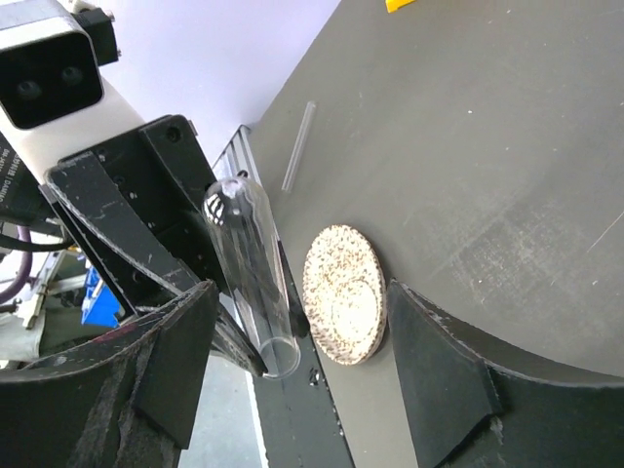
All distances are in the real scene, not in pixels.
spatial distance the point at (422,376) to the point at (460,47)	409 mm
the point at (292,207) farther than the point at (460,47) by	151 mm
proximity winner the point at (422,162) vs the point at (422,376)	the point at (422,376)
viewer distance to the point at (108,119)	186 mm
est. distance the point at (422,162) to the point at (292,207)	217 mm
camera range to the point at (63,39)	151 mm
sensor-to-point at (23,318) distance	2469 mm
